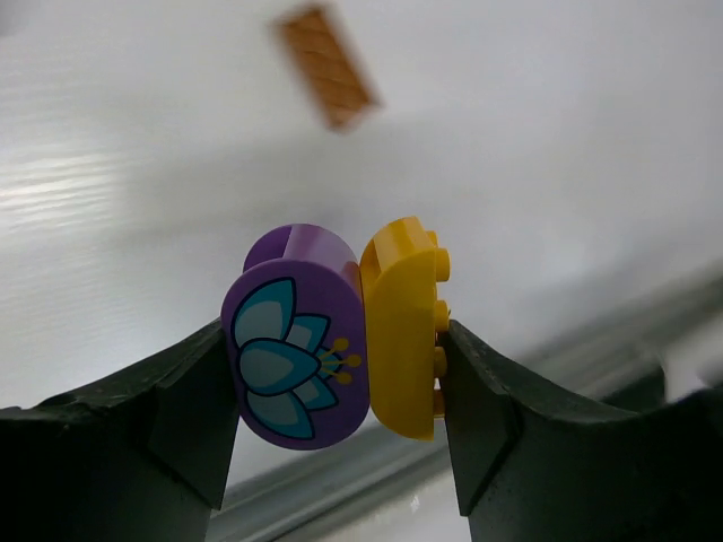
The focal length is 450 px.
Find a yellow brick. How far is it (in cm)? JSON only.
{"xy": [401, 339], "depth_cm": 12.1}
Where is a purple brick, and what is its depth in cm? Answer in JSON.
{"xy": [296, 367], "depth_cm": 12.2}
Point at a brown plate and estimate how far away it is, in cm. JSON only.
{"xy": [328, 66], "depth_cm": 25.2}
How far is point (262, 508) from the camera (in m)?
0.297
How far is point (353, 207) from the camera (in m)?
0.280
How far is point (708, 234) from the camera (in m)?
0.460
